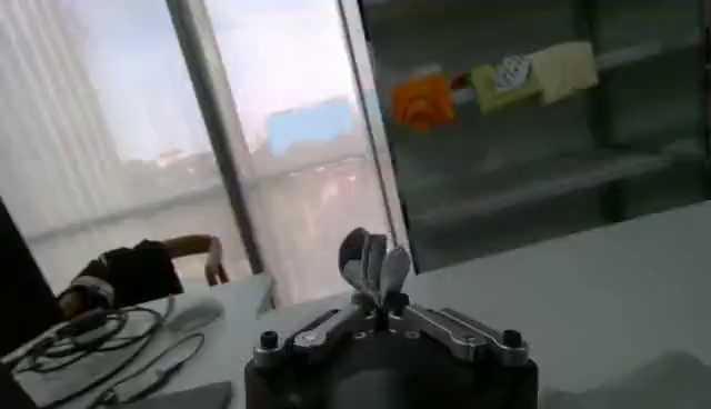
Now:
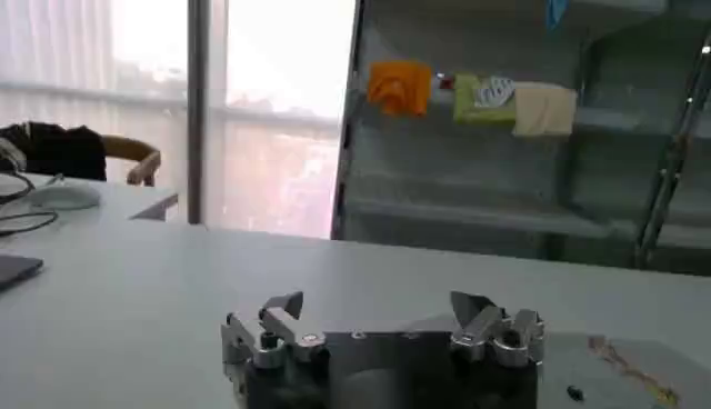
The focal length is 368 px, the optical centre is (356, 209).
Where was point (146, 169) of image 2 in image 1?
[215, 257]
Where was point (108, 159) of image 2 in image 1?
[175, 261]
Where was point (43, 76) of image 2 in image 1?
[95, 208]
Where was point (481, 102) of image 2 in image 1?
[503, 87]
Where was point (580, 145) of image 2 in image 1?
[606, 85]
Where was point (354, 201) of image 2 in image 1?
[418, 220]
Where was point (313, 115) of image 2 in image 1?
[339, 152]
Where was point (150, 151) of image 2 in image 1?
[210, 240]
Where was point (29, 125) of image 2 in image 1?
[104, 256]
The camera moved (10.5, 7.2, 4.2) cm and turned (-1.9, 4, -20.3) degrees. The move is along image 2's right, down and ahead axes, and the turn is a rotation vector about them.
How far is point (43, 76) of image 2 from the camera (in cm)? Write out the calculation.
Match in image 1: (95, 208)
Lens distortion: small
Corrected for the turn = (95, 208) rotated by (1.9, -4, 20.3) degrees = (73, 95)
Shift in x = 73 - 43 = 30 px
Pixels from centre = 73 - 356 = -283 px
Depth = (focal length * move right - pixels from centre * move ahead) / shift = (368 * 10.5 - (-283) * 4.2) / 30 = (3864 - (-1188.6)) / 30 = 5052.6 / 30 = 168.4 cm
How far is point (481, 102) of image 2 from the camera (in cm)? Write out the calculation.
Match in image 1: (503, 87)
Lens distortion: small
Corrected for the turn = (503, 87) rotated by (1.9, -4, 20.3) degrees = (510, 131)
Shift in x = 510 - 481 = 29 px
Pixels from centre = 510 - 356 = 154 px
Depth = (focal length * move right - pixels from centre * move ahead) / shift = (368 * 10.5 - 154 * 4.2) / 29 = (3864 - 646.8) / 29 = 3217.2 / 29 = 110.9 cm
